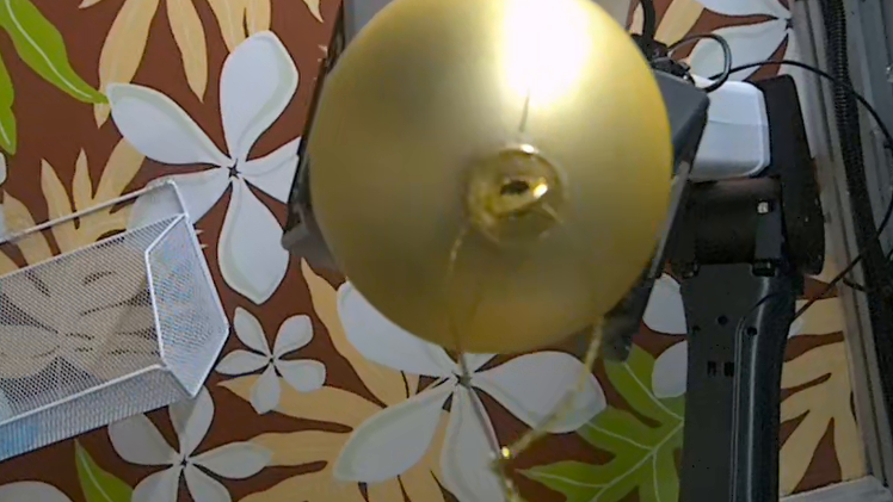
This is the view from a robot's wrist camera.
[INFO] range to the gold ornament: 10.8 centimetres
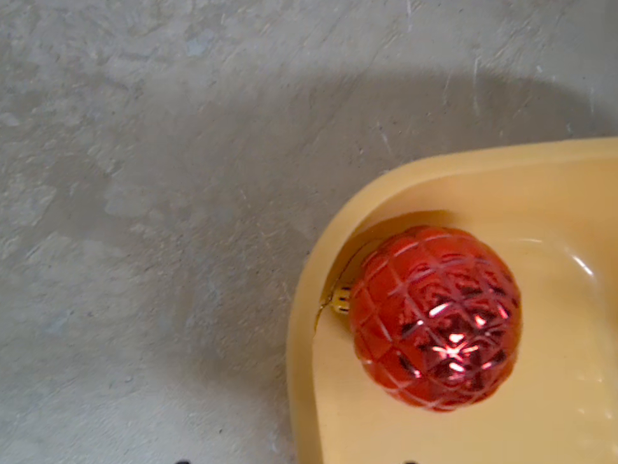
[INFO] range to the faceted red ornament: 12.4 centimetres
